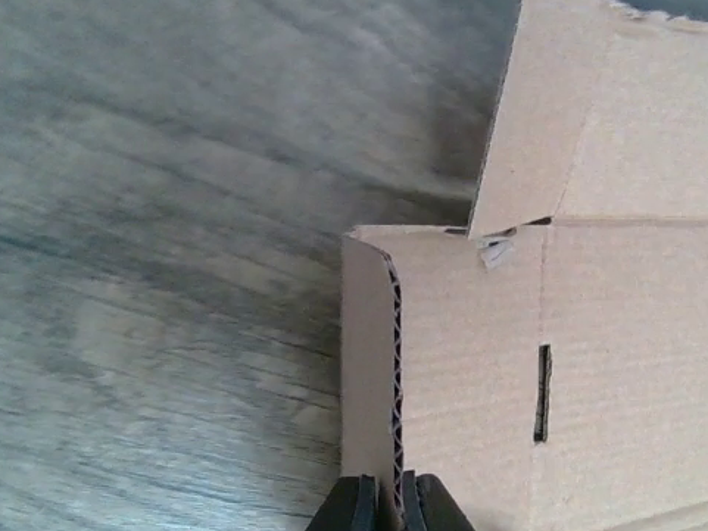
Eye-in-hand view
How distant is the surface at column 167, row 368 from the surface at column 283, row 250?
1.5 inches
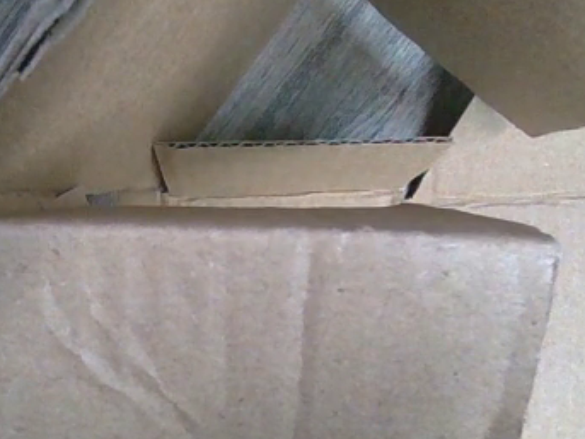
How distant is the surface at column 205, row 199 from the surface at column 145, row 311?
3.8 inches
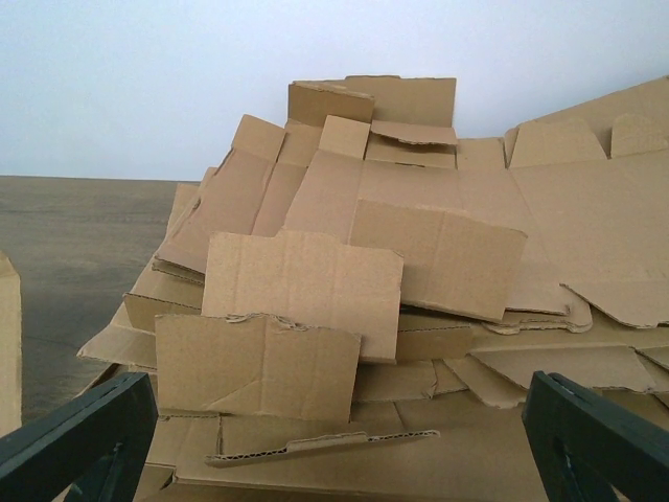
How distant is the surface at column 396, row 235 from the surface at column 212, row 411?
4.8 inches
